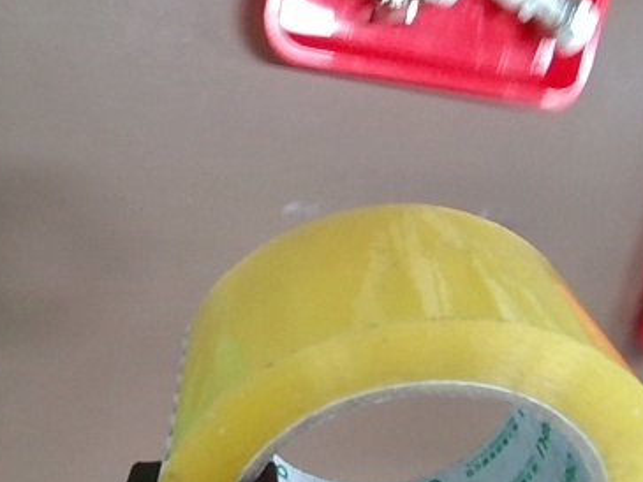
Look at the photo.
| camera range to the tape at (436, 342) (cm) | 12.8 |
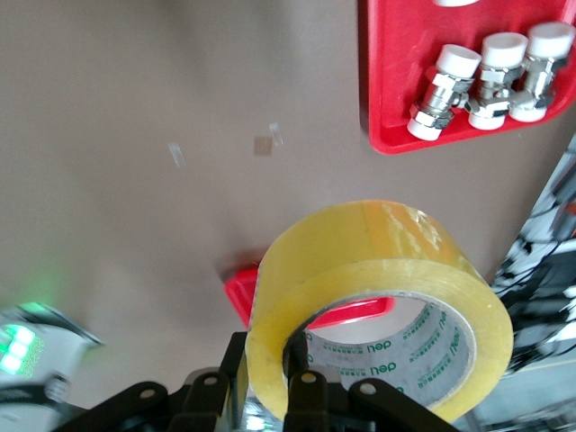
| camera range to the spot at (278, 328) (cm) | 13.5 |
